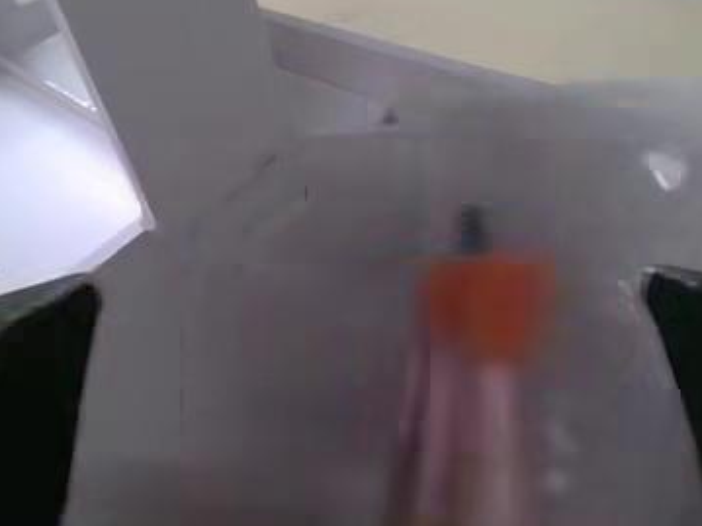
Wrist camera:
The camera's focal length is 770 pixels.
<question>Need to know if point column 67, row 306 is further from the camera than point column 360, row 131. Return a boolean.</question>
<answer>false</answer>
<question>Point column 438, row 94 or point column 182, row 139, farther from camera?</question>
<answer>point column 438, row 94</answer>
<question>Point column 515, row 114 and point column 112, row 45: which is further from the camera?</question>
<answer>point column 515, row 114</answer>
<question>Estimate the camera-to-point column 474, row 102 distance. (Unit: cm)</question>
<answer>approx. 17.5 cm</answer>
